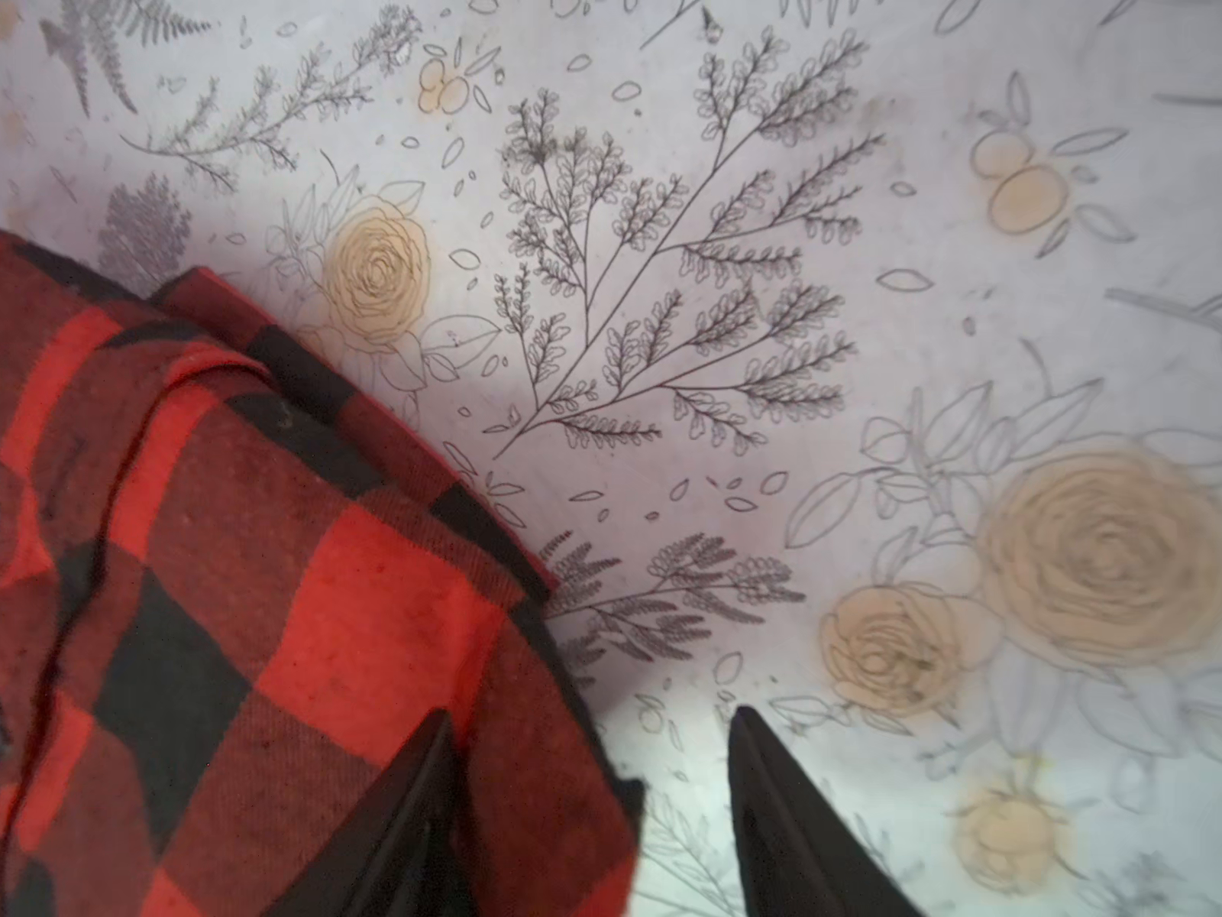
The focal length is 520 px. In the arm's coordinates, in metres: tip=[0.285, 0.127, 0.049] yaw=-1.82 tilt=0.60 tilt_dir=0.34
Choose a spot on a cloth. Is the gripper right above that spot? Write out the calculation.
Cloth: pixel (191, 581)
Going straight down, the gripper lands at: (637, 666)
Offset right in the picture: about -0.096 m
Offset up in the picture: about 0.022 m
Picture right, in the arm's axes = (cos(yaw), sin(yaw)) = (cos(-1.82), sin(-1.82)) = (-0.247, -0.969)
Picture up, in the arm's axes = (-sin(yaw), cos(yaw)) = (0.969, -0.247)
Move = offset right * picture right + offset up * picture up = -0.096 * (-0.247, -0.969) + 0.022 * (0.969, -0.247) = (0.045, 0.088) m
Target = tip + move = (0.285, 0.127) + (0.045, 0.088) = (0.330, 0.215) m
Length of the move = sqrt(0.045^2 + 0.088^2) = 0.099 m
Lined up (within 0.02 m)? 0.099 >= 0.02, so no
